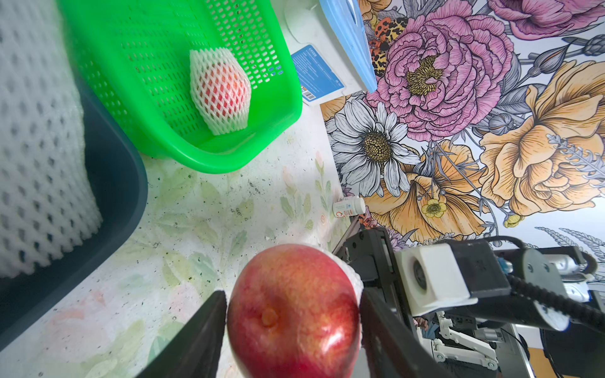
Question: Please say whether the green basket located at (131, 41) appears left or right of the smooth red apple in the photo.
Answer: left

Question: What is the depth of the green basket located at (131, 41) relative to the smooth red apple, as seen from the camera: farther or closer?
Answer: farther

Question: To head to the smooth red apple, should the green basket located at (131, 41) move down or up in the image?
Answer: down

